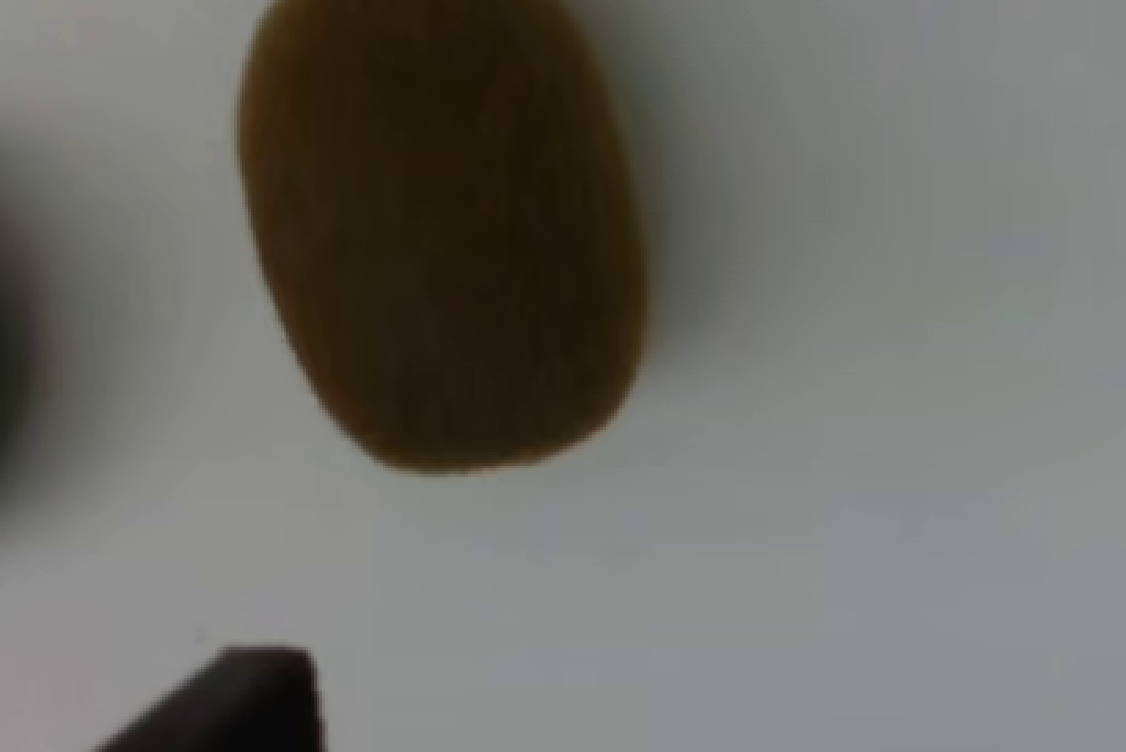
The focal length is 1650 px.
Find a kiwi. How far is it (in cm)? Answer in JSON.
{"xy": [430, 136], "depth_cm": 24.8}
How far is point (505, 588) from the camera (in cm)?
29.3
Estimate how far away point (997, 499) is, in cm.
29.0
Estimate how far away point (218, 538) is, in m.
0.291
